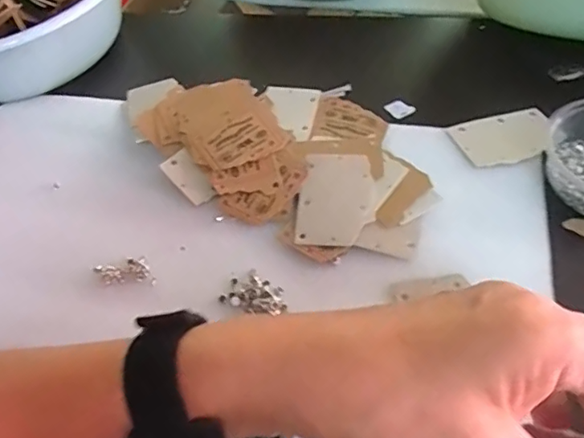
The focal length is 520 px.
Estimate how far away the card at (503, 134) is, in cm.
44.1
